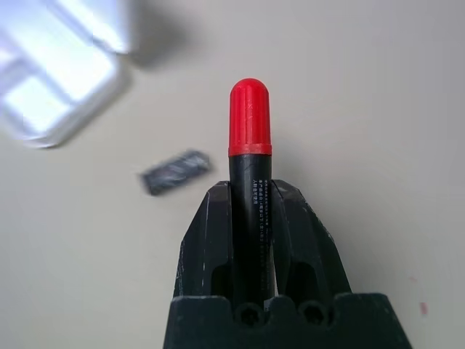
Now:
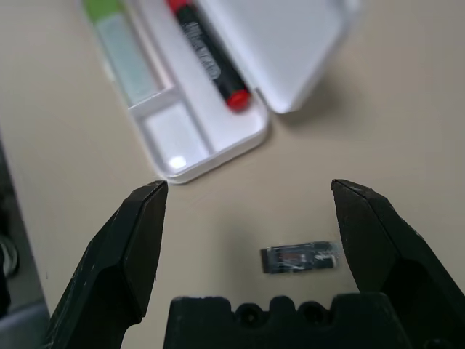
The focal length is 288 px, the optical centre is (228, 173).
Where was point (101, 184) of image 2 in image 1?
out of view
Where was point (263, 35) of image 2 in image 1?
out of view
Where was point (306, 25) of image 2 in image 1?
out of view
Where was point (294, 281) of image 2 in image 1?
[178, 194]
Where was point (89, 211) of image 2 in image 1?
out of view
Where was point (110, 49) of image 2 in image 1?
out of view
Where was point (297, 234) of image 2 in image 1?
[169, 157]
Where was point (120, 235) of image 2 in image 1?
on the gripper
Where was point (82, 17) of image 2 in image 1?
out of view
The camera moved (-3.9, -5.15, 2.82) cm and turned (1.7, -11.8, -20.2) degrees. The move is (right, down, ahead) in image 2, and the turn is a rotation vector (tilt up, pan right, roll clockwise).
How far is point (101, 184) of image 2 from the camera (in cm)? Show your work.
Match in image 1: out of view, so can't triangulate
Estimated depth: about 20.1 cm
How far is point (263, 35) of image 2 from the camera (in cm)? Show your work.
Match in image 1: out of view, so can't triangulate
Estimated depth: about 18.2 cm
